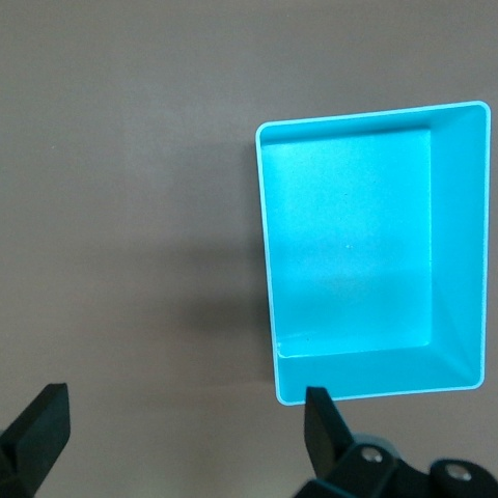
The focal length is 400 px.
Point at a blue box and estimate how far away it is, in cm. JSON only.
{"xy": [375, 197], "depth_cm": 52.0}
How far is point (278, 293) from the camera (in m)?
0.545
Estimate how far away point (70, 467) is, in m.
0.598
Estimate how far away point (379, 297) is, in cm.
54.4
